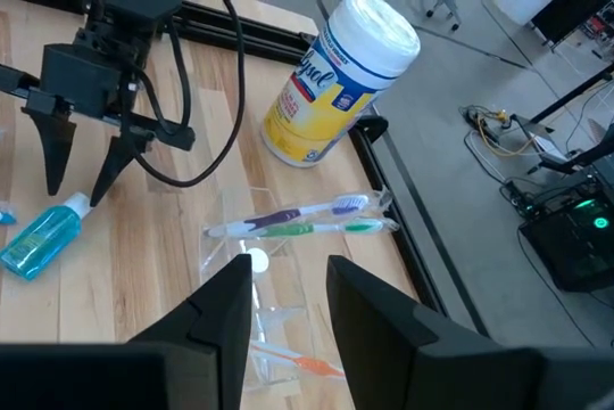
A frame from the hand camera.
lateral correction for the green-handled toothbrush at (364, 226): right
the white toothbrush at (349, 204) forward offset from the gripper tips along the approach axis (metres): 0.20
fingertip plane to the green-handled toothbrush at (364, 226) (metres): 0.18
